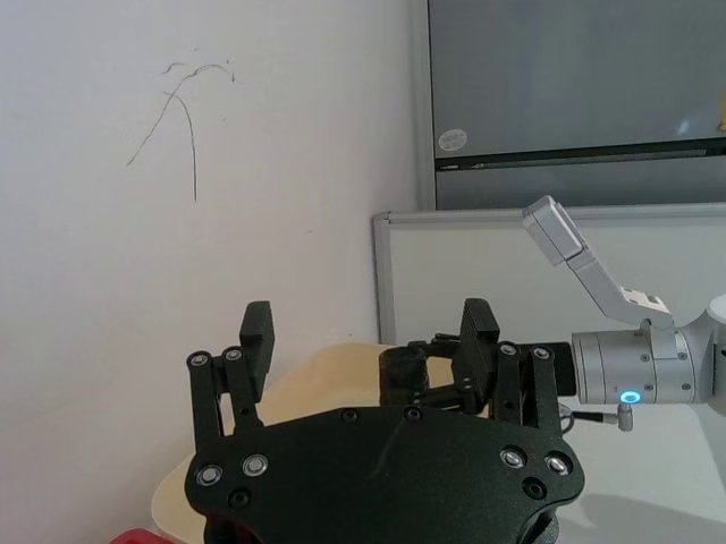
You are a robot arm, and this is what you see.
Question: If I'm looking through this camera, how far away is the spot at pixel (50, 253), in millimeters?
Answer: 345 mm from the camera.

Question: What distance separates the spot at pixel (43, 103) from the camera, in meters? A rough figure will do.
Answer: Roughly 0.33 m.

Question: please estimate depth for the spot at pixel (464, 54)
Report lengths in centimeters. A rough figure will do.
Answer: Approximately 102 cm.

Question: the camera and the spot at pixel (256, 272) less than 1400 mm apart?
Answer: Yes.

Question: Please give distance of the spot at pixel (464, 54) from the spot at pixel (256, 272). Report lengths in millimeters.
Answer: 758 mm

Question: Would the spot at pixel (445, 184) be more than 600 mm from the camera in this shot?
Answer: Yes.

